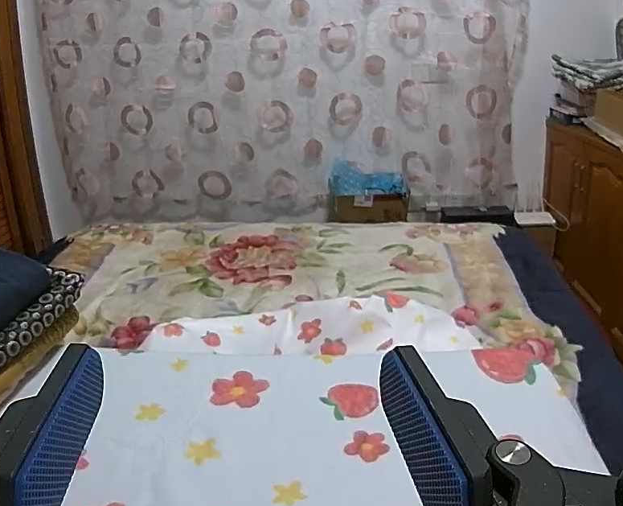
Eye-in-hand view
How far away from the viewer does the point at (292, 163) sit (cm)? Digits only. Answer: 221
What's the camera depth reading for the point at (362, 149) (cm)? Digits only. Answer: 218
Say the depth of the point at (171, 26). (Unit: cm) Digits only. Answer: 198
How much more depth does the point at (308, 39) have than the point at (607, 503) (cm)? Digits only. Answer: 194
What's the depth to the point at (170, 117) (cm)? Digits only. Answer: 213
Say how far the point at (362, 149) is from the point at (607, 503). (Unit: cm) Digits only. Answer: 217
